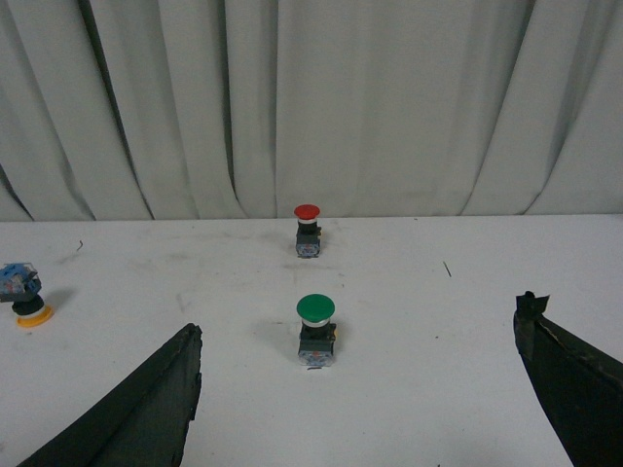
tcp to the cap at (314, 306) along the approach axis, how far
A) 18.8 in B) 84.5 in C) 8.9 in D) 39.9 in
C) 8.9 in
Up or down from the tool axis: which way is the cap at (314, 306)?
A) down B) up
A) down
